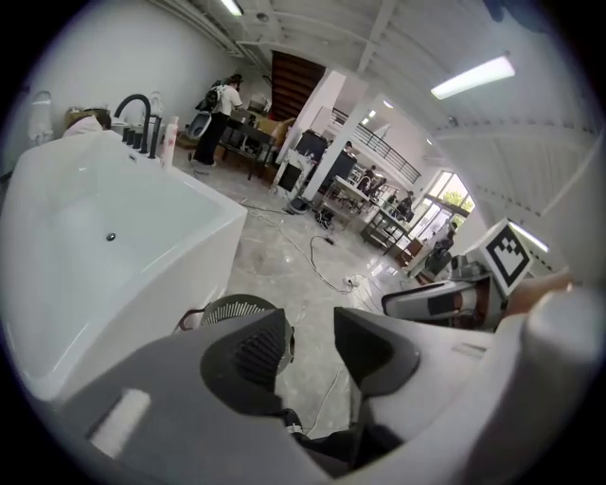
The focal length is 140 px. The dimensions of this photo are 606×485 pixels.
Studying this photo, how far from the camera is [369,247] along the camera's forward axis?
2.843m

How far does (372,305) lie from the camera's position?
1.376 meters

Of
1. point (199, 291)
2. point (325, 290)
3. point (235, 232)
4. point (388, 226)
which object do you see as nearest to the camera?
point (199, 291)

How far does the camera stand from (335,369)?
27.12 inches

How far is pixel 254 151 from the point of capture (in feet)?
8.366

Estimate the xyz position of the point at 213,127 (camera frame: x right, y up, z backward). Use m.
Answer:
(-1.392, 1.719, -1.583)

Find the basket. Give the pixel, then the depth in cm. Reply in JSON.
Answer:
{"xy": [227, 309], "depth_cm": 52.8}

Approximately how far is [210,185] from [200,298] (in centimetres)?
167.1

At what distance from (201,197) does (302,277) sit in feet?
3.168

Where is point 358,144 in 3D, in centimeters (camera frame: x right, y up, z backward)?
(280.8, 523.2, -658.4)

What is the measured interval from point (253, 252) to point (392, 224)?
9.016ft

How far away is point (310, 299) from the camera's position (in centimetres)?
105.2

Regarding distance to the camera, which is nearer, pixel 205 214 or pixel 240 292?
pixel 205 214

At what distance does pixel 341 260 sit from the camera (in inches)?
70.69

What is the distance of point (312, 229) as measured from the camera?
2055 mm

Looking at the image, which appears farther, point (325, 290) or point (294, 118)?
point (294, 118)

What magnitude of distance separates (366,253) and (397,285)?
0.774 m

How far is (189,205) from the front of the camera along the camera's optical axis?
44.7cm
